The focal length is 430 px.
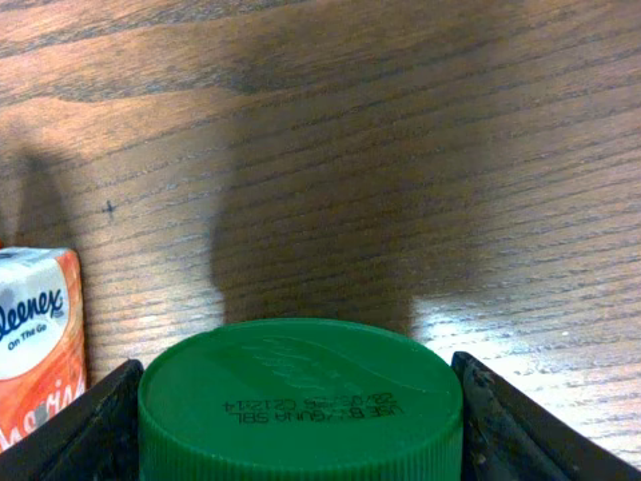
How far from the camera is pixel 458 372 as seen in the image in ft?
0.296

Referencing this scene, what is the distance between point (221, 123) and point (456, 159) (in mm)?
62

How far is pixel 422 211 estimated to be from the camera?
0.115m

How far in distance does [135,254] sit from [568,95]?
0.122 m

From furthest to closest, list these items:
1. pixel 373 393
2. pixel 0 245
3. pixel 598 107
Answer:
pixel 0 245 → pixel 598 107 → pixel 373 393

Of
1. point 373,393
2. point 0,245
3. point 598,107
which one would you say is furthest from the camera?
point 0,245

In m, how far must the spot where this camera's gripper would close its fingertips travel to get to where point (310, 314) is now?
0.032

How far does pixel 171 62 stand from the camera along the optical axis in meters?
0.115

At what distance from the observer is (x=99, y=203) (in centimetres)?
12.6

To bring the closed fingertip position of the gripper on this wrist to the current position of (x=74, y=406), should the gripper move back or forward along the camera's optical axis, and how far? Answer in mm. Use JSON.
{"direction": "back", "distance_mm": 24}

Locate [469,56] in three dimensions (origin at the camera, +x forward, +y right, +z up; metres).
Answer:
(0.106, 0.036, 0.044)

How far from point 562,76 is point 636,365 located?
0.075 metres

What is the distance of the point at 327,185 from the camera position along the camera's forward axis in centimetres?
11.6

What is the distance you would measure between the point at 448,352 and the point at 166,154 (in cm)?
9.6

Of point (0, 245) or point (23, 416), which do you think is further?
point (0, 245)

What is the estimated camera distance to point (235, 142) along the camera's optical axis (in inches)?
4.62

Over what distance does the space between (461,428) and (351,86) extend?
0.081 meters

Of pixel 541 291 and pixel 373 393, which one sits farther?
pixel 541 291

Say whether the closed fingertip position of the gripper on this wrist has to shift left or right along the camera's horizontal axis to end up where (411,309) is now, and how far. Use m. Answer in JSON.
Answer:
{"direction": "right", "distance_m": 0.031}

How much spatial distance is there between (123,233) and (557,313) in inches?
4.82

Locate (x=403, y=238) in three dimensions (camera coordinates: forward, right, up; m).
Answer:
(0.116, 0.022, 0.001)

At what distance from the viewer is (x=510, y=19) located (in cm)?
10.4

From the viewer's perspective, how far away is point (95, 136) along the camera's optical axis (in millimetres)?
122

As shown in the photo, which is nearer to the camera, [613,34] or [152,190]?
[613,34]

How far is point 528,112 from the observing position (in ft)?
0.351

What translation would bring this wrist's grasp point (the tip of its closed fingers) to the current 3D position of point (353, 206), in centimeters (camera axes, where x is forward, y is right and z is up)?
(2.2, 1.5, 4.3)

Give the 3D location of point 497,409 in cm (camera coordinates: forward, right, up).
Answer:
(7.4, 2.9, -2.8)
